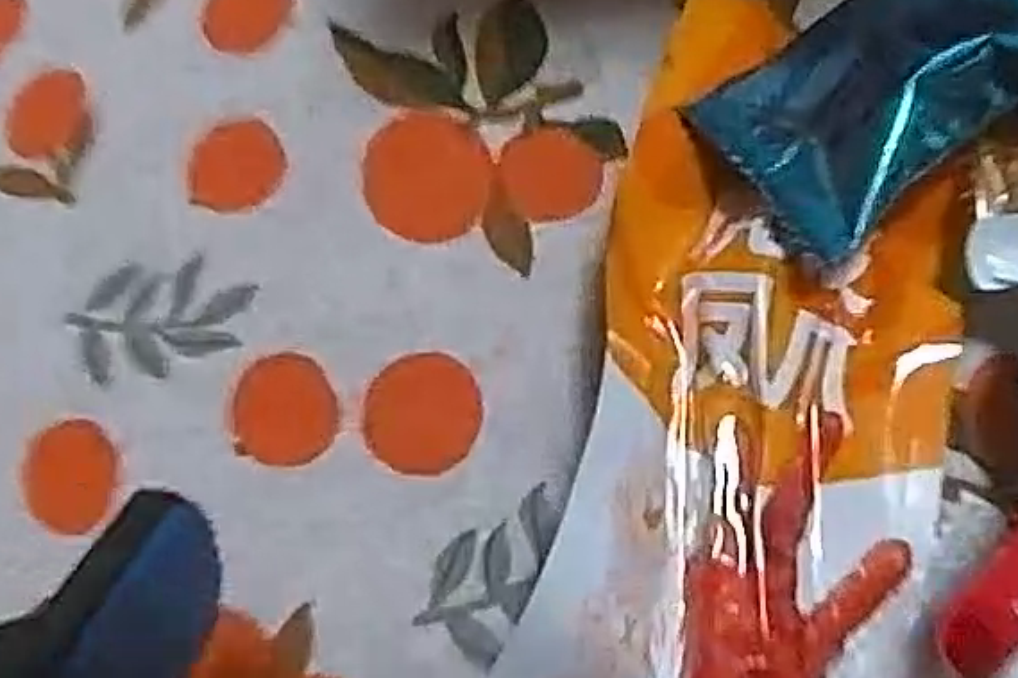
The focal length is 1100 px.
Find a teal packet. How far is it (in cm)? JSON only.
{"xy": [961, 25], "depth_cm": 17.7}
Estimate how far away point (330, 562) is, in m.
0.166
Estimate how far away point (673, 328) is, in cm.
16.6
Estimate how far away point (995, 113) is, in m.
0.178
